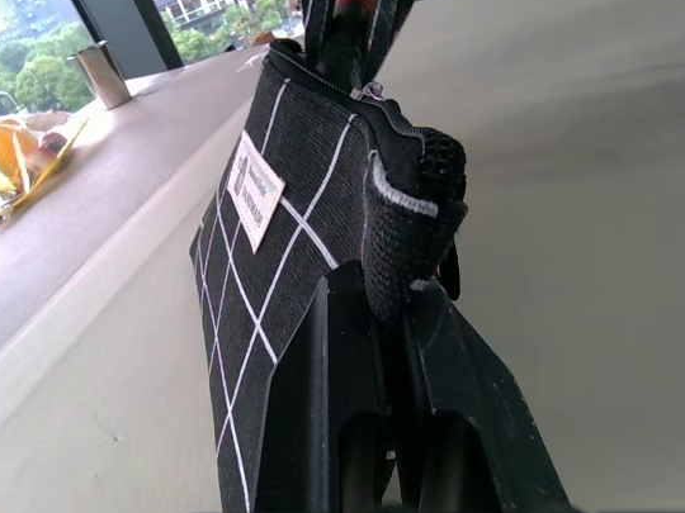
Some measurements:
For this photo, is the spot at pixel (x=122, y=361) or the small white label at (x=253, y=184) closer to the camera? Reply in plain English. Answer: The small white label at (x=253, y=184), it seems.
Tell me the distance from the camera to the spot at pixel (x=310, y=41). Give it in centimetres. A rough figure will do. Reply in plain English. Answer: I'd estimate 17 centimetres.
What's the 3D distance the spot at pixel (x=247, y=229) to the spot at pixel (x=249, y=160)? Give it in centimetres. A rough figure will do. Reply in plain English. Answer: About 3 centimetres, straight-line.
